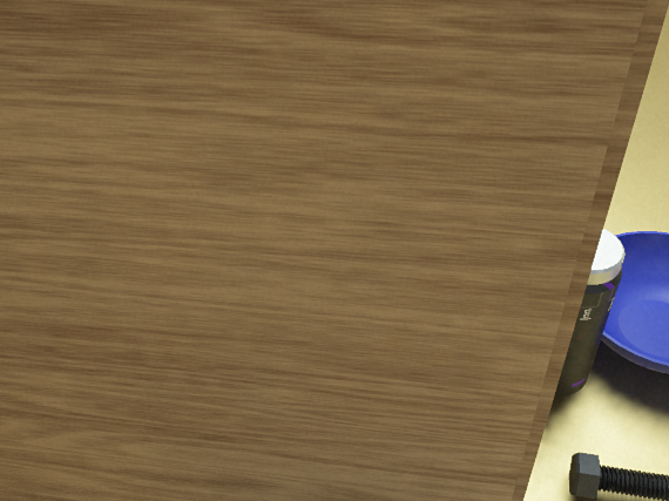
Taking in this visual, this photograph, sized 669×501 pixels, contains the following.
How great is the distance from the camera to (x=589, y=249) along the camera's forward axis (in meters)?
0.342

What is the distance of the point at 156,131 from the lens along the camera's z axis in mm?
326

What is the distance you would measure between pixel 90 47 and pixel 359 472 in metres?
0.304

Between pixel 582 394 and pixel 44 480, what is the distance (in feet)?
1.424

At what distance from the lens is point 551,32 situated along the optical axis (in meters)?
0.275

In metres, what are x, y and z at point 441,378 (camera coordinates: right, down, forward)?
(0.057, 0.068, 0.409)

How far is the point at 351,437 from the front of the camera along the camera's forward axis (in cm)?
45.7

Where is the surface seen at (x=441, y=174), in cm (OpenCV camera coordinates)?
(4.5, -3.2, 32.1)

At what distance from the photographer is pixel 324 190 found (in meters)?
0.335

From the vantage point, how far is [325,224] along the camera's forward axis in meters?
0.348

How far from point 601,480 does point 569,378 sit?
0.089 meters

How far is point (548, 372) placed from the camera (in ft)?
1.313

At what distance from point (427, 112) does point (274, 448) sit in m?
0.260

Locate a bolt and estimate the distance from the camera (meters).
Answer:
[626,481], 0.564 meters

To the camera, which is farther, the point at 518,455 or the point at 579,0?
the point at 518,455

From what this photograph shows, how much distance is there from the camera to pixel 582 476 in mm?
561
